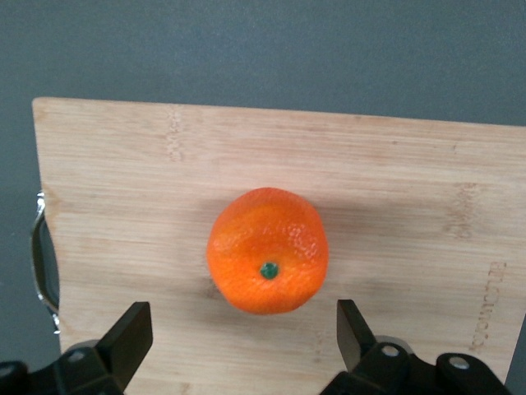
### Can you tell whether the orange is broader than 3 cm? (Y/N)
Y

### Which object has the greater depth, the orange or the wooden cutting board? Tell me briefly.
The wooden cutting board is further away.

